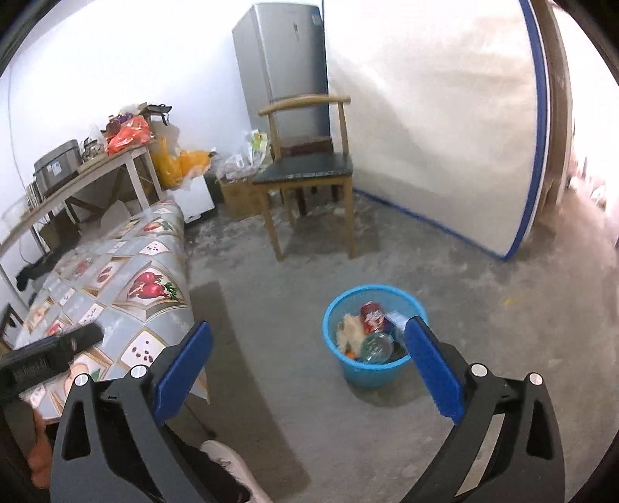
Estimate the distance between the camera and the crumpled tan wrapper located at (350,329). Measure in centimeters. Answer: roughly 56.9 cm
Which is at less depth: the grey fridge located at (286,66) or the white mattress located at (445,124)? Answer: the white mattress
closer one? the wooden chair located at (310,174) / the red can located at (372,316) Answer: the red can
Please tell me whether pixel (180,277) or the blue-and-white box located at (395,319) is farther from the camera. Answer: the blue-and-white box located at (395,319)
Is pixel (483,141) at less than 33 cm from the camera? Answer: nope
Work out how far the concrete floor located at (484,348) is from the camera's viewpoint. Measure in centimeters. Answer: roughly 57.7 cm
